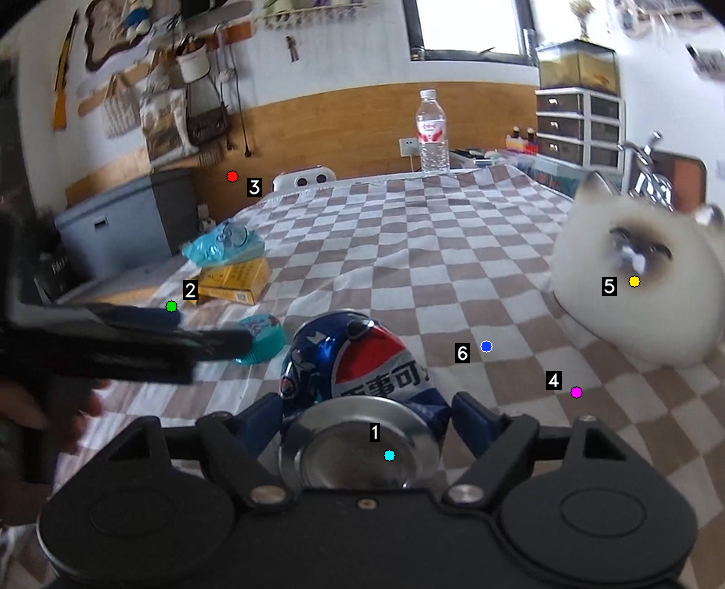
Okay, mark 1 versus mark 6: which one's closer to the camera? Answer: Mark 1.
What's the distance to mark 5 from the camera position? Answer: 17.4 centimetres.
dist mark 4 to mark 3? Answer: 162.2 centimetres.
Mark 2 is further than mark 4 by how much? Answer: 17.2 centimetres.
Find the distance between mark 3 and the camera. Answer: 140.9 centimetres.
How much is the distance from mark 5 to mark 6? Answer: 11.6 centimetres.
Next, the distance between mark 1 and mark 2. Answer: 34.4 centimetres.
